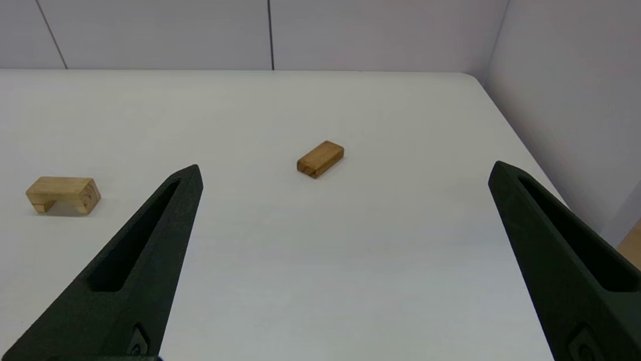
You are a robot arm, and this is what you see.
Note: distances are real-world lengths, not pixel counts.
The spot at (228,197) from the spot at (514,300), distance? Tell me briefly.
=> Estimated: 11.4 inches.
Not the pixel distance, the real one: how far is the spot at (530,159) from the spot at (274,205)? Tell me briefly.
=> Around 12.5 inches, point to point.
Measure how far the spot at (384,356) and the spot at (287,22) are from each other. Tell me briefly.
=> Looks like 21.6 inches.
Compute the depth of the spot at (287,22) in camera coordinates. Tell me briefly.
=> 25.0 inches or so.
